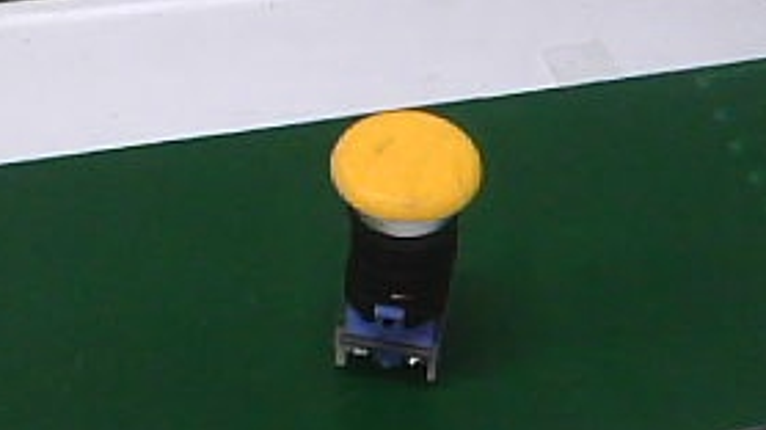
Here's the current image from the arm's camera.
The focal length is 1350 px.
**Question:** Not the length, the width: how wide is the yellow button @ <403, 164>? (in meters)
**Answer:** 0.036 meters

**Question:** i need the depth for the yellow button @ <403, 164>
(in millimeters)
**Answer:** 329 millimeters

